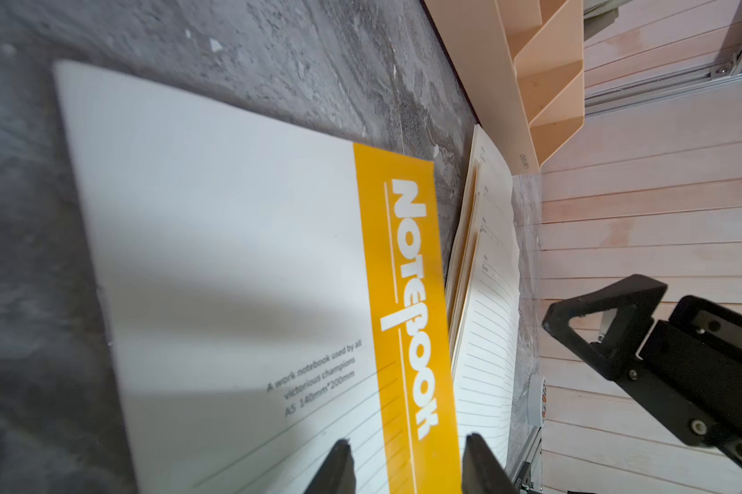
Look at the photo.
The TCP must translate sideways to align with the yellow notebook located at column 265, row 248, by 50 mm to the left.
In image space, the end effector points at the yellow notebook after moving up.
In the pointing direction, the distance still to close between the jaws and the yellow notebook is 35 mm.
